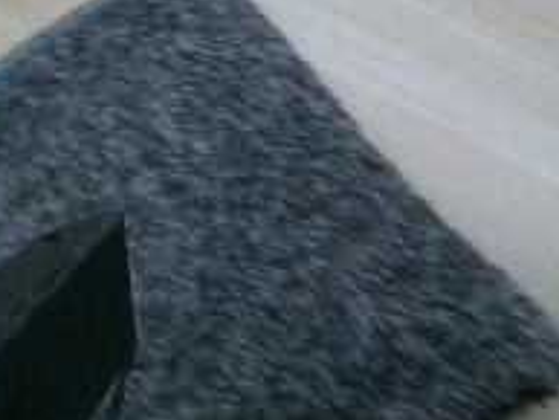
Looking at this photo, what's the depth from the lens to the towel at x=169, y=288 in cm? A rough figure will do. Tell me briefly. Roughly 15cm.
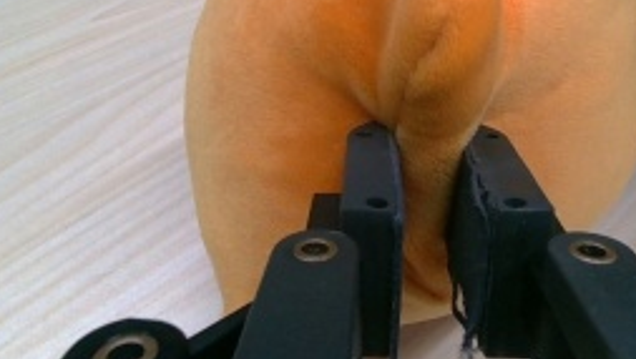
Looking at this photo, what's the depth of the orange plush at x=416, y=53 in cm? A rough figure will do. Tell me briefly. Roughly 9cm.
